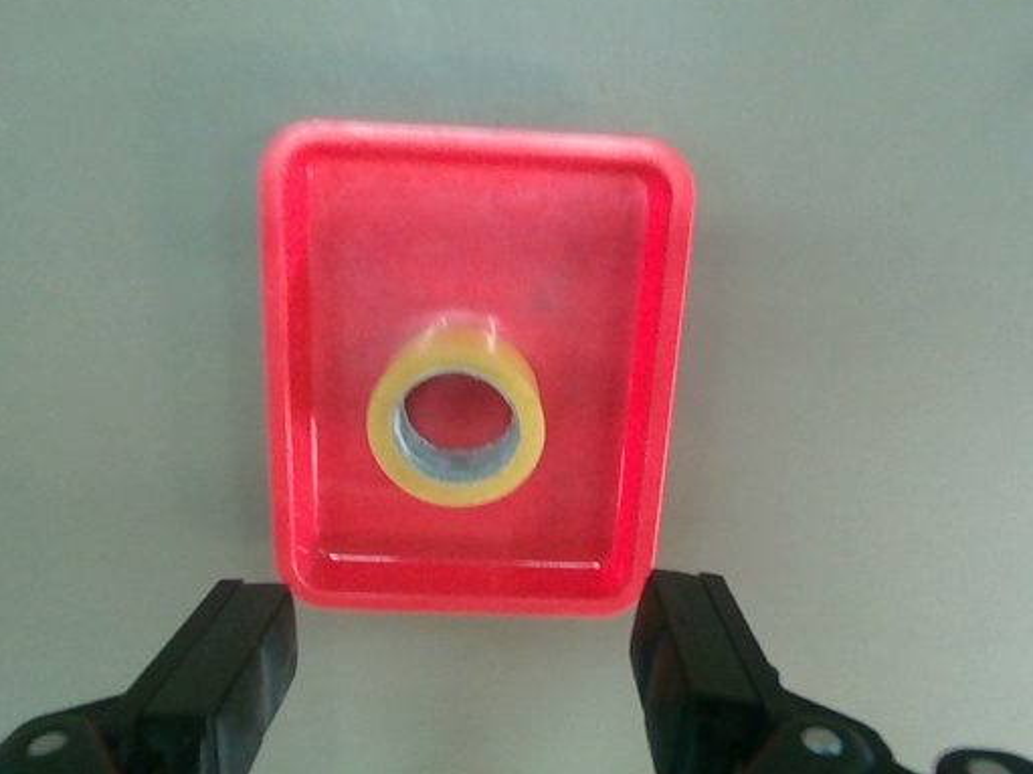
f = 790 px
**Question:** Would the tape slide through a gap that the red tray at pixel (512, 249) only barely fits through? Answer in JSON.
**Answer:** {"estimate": "yes"}

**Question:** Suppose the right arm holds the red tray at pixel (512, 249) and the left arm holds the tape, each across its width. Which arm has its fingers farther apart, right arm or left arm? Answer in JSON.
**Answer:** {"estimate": "right arm"}

